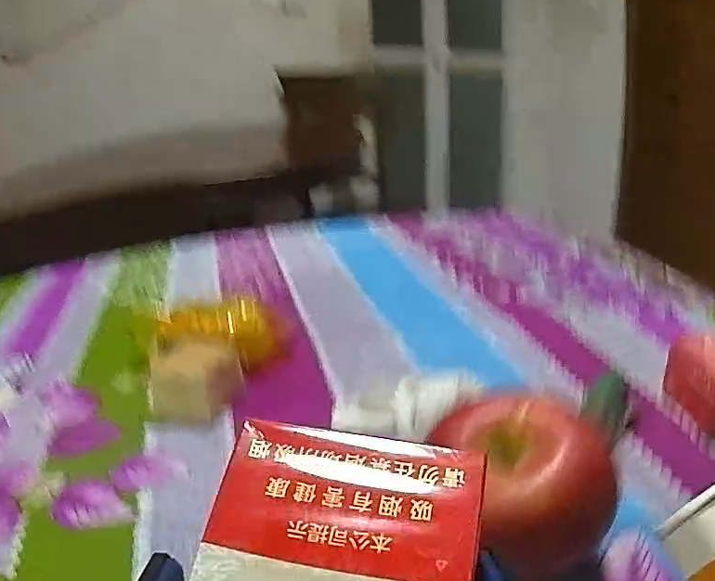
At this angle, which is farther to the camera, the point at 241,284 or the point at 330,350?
the point at 241,284

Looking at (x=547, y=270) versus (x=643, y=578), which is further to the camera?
(x=547, y=270)

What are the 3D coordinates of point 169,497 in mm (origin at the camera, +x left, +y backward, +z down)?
(89, -246, 96)

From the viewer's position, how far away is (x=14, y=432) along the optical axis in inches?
11.80

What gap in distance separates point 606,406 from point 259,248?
1.419 ft

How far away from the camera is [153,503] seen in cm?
24.3

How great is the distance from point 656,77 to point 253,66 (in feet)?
5.05

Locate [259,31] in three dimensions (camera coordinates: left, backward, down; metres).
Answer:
(0.359, -2.069, -1.043)

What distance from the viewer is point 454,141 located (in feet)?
8.31

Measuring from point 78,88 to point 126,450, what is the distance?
6.853 feet

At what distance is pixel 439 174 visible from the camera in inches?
101.55

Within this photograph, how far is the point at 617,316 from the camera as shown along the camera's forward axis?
1.435 feet

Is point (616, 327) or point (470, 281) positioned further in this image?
point (470, 281)

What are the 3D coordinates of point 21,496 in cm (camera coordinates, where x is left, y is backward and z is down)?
(17.5, -24.4, 9.8)

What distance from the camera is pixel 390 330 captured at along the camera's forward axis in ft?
1.34

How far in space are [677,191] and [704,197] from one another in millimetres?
150

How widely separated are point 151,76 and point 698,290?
2.04 m

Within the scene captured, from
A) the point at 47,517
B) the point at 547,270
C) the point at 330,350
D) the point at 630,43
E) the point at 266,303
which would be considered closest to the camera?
the point at 47,517

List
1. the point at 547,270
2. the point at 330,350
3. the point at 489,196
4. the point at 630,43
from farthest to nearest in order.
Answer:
the point at 489,196
the point at 630,43
the point at 547,270
the point at 330,350

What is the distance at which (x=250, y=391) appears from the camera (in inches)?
13.21

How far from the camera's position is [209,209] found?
1.10 metres

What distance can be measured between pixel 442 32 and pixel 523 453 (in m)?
2.50

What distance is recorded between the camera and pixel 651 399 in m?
0.32
